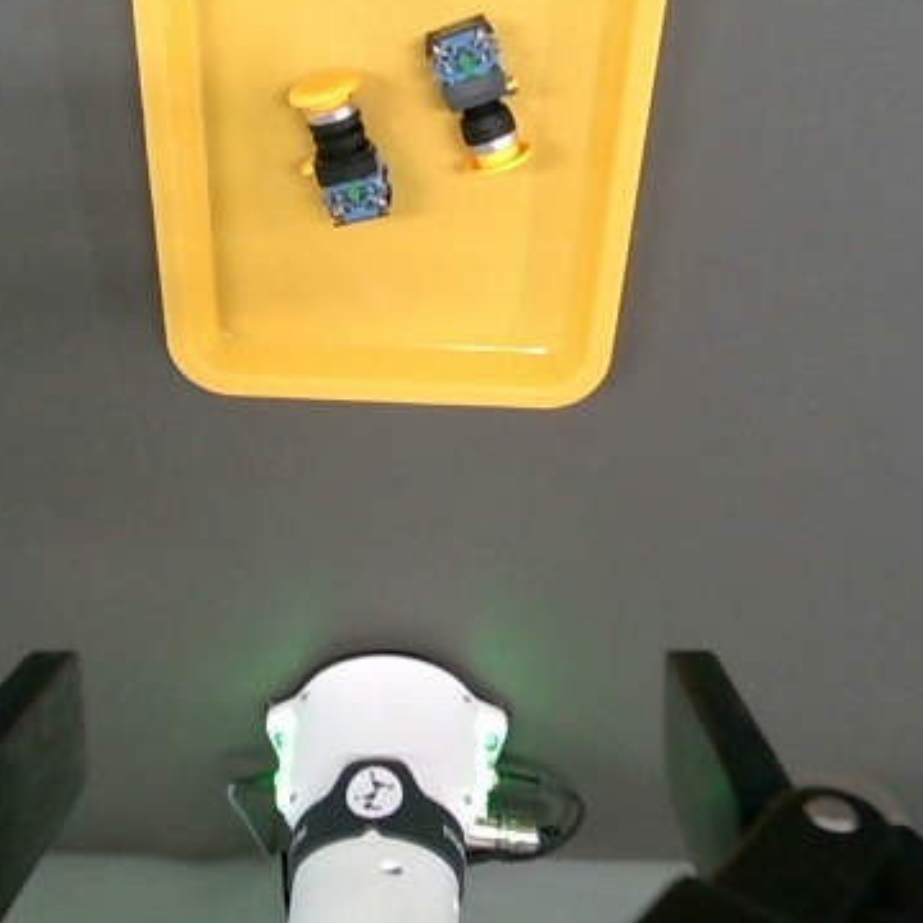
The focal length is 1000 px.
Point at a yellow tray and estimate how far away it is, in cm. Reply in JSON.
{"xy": [362, 308], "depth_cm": 61.4}
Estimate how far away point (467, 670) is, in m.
0.77
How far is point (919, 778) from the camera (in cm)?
82.8
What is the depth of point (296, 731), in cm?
74.8
